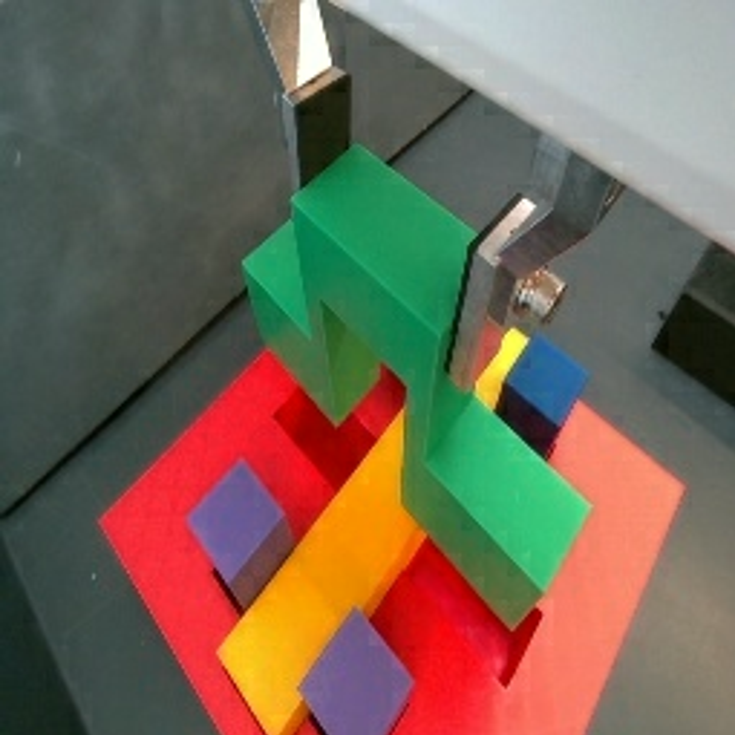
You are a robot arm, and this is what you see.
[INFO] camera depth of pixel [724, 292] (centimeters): 36.6
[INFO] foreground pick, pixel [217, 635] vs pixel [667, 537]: pixel [217, 635]
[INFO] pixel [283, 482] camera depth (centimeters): 25.2
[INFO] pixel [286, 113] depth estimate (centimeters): 14.4
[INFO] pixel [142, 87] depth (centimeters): 33.5
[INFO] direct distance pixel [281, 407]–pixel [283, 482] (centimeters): 3.8
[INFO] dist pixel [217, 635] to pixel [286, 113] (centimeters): 18.0
